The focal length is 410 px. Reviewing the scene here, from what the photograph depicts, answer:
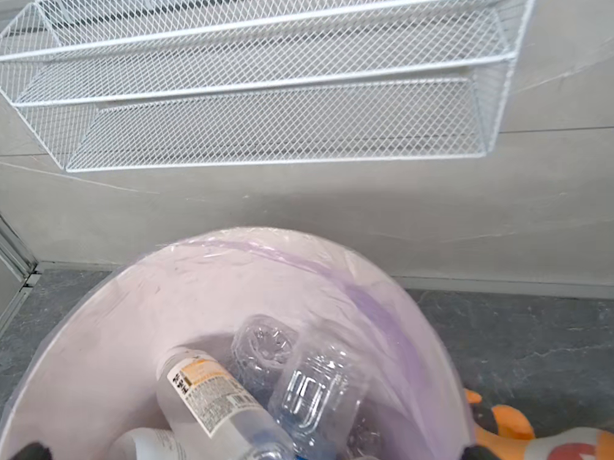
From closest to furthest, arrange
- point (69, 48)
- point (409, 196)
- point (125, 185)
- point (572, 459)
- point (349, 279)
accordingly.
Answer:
point (349, 279)
point (69, 48)
point (572, 459)
point (409, 196)
point (125, 185)

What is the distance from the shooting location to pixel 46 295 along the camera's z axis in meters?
0.687

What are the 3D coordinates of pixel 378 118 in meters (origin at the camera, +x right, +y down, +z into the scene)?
(0.070, -0.108, 0.439)

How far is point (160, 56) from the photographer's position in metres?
0.406

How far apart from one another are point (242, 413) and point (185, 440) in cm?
4.9

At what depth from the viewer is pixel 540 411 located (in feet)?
1.645

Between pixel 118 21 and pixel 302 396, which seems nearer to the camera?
pixel 302 396

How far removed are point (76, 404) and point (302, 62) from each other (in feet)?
1.117

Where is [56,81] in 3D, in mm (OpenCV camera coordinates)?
(-240, -133, 366)

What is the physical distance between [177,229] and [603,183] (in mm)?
561

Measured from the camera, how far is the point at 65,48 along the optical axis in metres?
0.320

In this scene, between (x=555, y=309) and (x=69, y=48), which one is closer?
(x=69, y=48)

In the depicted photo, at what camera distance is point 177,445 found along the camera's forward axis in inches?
11.89

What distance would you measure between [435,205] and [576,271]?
0.711 feet

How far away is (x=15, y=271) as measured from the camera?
75.0 centimetres

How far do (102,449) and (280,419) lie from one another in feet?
0.465

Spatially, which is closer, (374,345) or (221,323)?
(374,345)

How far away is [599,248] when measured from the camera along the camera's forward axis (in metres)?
0.570

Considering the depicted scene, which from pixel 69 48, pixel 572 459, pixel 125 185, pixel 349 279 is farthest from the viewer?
pixel 125 185

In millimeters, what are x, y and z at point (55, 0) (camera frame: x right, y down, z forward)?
(-254, -217, 384)

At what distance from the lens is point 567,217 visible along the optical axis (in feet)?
1.776

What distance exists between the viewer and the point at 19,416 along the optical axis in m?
0.234

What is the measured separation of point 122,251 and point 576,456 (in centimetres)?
66.3
